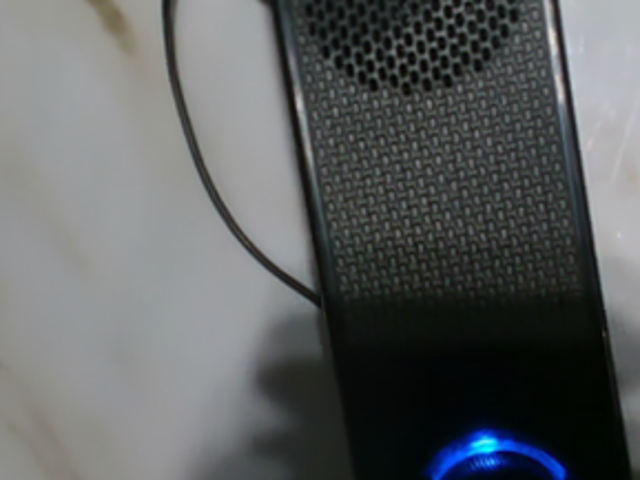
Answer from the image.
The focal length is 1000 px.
**Question:** Can you tell me whether point (455,288) or point (184,140) is closer to the camera?
**Answer:** point (455,288)

**Question:** For this image, determine the depth of point (512,173).
**Answer:** 212 mm

**Question:** What's the z-distance of point (98,456) from the camera?
**Answer:** 288 mm

**Question:** Work out how far point (246,397) is from the camera's viewpoint.
**Answer:** 283 mm

